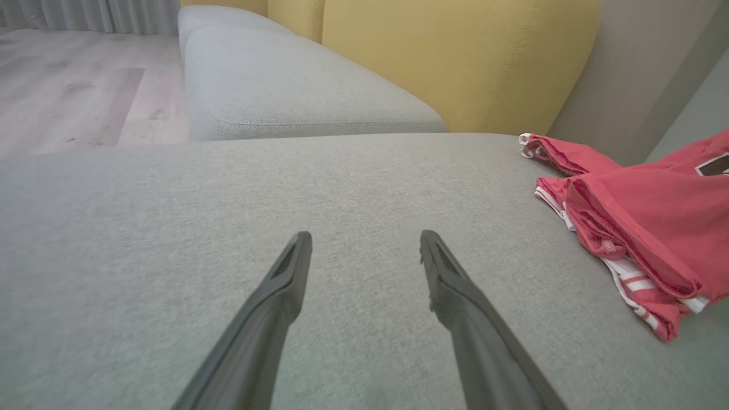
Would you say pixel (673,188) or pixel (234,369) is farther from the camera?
pixel (673,188)
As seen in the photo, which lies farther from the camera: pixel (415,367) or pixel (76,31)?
pixel (76,31)
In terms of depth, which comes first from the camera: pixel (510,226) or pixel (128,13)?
pixel (510,226)
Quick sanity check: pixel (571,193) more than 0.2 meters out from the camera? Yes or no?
yes
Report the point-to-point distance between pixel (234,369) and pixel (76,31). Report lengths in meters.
3.855 meters
